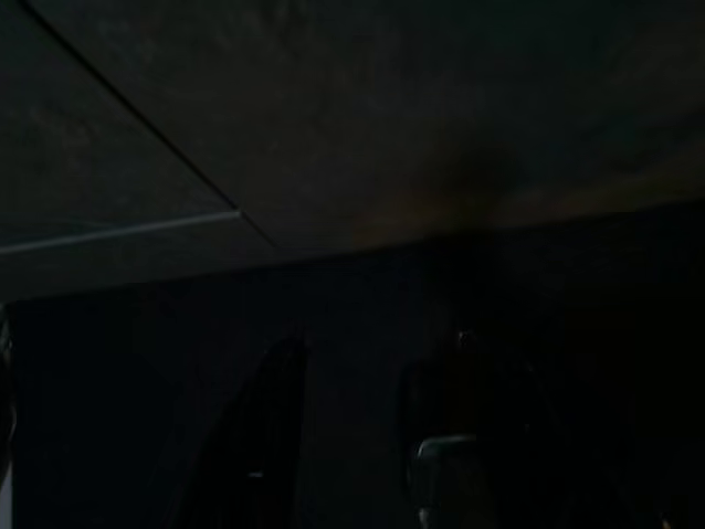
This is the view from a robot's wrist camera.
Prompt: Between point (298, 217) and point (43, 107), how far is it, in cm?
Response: 22.9 cm.

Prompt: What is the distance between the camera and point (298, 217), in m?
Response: 0.394 m.

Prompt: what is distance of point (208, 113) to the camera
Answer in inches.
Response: 7.9 in.

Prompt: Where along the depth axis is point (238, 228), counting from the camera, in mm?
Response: 402 mm.

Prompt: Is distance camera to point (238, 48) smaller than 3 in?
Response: No.

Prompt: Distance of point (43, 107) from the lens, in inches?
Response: 7.1 in.

